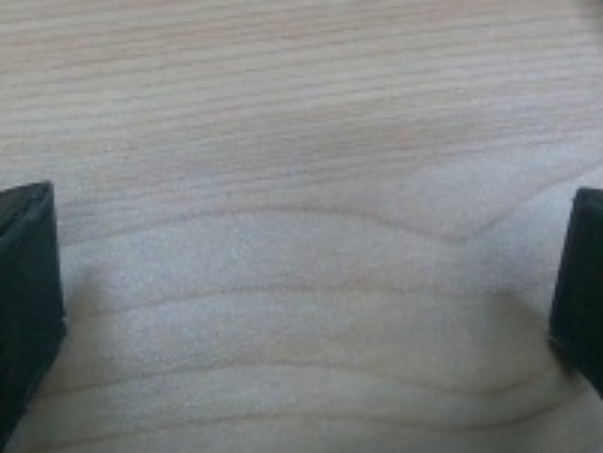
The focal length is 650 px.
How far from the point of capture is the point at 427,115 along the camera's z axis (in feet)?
0.399

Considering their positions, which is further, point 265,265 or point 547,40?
point 547,40

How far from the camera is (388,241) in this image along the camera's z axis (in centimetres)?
11.0

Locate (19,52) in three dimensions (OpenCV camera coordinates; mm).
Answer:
(-55, -34, 122)

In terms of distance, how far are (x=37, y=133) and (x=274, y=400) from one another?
0.063 m

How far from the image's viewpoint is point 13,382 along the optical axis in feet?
0.241

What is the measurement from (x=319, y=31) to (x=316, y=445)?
0.078 meters

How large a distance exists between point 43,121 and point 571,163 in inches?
3.75

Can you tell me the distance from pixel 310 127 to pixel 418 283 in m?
0.034

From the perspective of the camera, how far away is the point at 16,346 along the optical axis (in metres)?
0.074

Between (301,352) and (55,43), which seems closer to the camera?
(301,352)

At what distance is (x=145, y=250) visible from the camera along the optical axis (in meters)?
0.106

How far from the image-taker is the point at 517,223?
0.113m

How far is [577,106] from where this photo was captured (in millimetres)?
125

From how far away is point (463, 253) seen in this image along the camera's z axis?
0.110m

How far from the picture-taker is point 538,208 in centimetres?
11.5

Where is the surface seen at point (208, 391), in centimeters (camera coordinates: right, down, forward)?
(-1.4, 2.5, 9.7)

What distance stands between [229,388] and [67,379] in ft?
0.080

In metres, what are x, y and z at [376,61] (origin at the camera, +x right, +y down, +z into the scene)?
(0.014, -0.032, 0.126)

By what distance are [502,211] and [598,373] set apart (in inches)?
1.33
